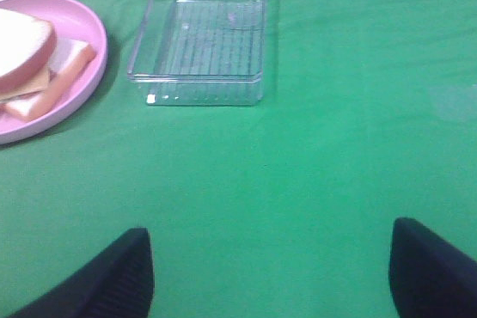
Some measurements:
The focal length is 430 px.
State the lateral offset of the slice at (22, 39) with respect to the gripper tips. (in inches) 9.5 in to the left
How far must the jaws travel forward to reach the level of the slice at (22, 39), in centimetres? 35.7 cm
